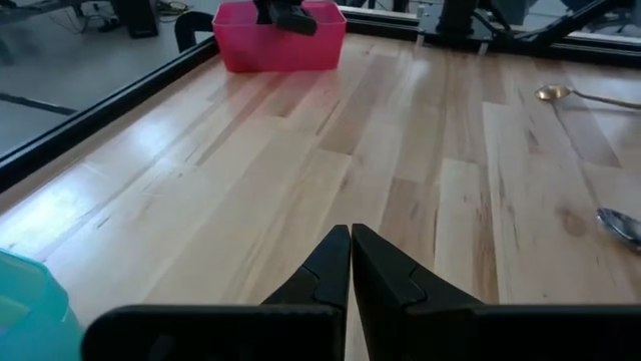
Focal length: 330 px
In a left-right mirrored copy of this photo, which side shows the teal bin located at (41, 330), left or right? right
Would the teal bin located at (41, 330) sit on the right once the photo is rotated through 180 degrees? yes
